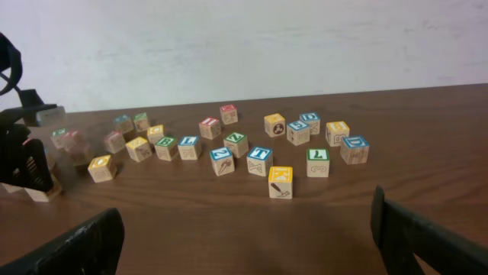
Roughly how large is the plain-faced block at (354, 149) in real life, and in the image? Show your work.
Real size ≈ 4.1 cm
Endpoints: (354, 136), (354, 163)
Size in the image = 163 - 136 = 27 px
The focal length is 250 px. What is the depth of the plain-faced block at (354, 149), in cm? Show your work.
Depth = focal length · real size / size in the image = 250 · 4.1 / 27 = 38.0 cm
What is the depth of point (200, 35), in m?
0.553
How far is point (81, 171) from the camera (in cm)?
43.8
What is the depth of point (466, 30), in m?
0.496
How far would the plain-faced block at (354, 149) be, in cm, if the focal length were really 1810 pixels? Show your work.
Depth = focal length · real size / size in the image = 1810 · 4.1 / 27 = 274.9 cm
